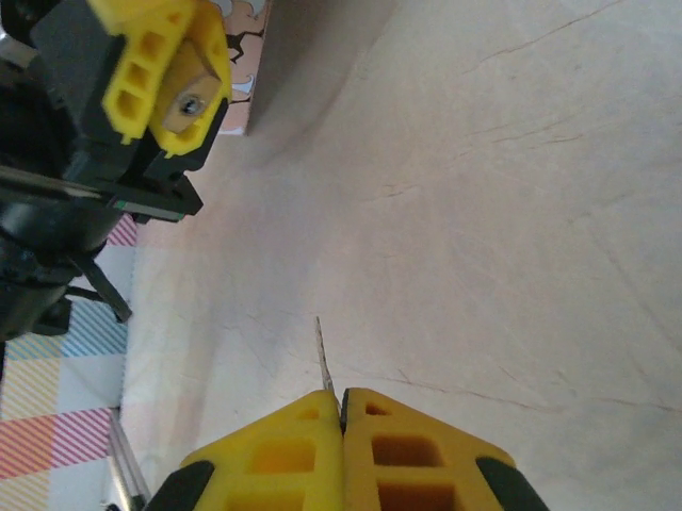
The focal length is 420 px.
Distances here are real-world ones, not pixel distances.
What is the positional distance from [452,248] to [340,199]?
0.249 feet

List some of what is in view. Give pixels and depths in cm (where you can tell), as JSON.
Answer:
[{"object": "key", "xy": [322, 357]}, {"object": "padlock", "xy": [189, 103], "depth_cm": 16.5}]

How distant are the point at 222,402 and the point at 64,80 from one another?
0.795 ft

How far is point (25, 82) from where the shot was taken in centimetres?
17.2

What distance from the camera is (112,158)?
0.165m

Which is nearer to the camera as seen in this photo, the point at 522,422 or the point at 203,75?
the point at 522,422

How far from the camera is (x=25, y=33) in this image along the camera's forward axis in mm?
197

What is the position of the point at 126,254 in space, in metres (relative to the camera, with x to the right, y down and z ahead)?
(-0.327, -0.003, 0.650)

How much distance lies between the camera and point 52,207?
176 millimetres

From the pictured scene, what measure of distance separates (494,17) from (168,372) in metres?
0.418

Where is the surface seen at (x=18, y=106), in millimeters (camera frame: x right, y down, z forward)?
(-126, -60, 165)

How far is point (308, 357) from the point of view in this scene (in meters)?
0.231

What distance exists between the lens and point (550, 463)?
12.5 centimetres

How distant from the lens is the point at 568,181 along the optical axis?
0.126 meters

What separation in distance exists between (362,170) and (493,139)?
7.1 cm

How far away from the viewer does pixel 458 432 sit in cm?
7.1

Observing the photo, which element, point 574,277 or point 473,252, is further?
point 473,252
